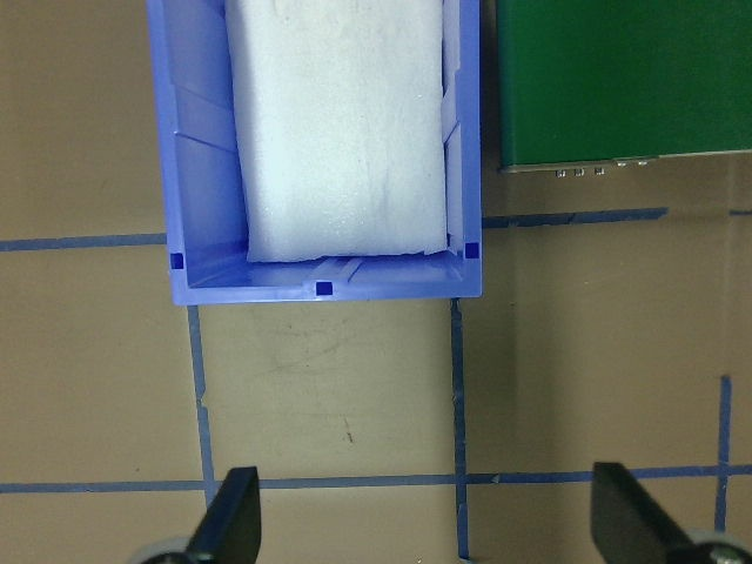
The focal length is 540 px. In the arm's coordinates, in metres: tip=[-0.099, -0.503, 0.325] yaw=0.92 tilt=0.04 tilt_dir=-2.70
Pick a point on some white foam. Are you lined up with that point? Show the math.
White foam: pixel (337, 76)
Spot straight below the gripper: (409, 312)
Error right in the image ≈ -0.053 m
Error up in the image ≈ 0.196 m
Image right, in the arm's axes = (cos(yaw), sin(yaw)) = (cos(0.92), sin(0.92)) = (0.606, 0.796)
Image up, in the arm's axes = (-sin(yaw), cos(yaw)) = (-0.796, 0.606)
Move = error right × image right + error up × image up = -0.053 × (0.606, 0.796) + 0.196 × (-0.796, 0.606) = (-0.188, 0.077) m
New position = tip + move = (-0.099, -0.503) + (-0.188, 0.077) = (-0.287, -0.426) m
Length of the move = √((-0.188)² + 0.077²) = 0.203 m
Lined up (within 0.02 m)? 0.203 ≥ 0.02, so no
